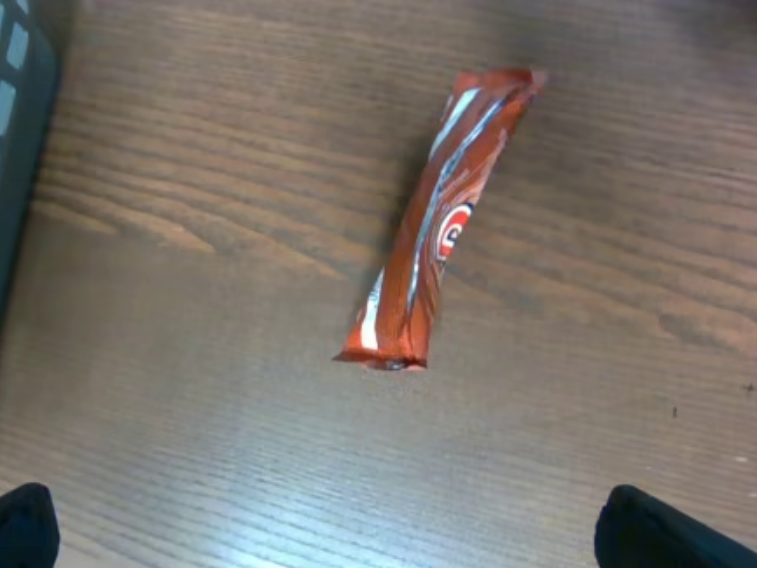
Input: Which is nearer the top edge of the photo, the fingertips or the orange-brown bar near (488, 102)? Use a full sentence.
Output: The orange-brown bar near (488, 102) is closer to the top edge than the fingertips.
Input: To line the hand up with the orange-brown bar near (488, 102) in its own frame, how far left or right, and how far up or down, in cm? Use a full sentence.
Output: To center the orange-brown bar near (488, 102) on the tool axis, the gripper moves 8.3 centimeters to the right and 4.4 centimeters up.
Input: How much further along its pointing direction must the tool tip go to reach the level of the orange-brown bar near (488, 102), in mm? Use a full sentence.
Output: Counting only the direction the gripper points, the orange-brown bar near (488, 102) is ahead of the jaw tips by 233 millimeters.
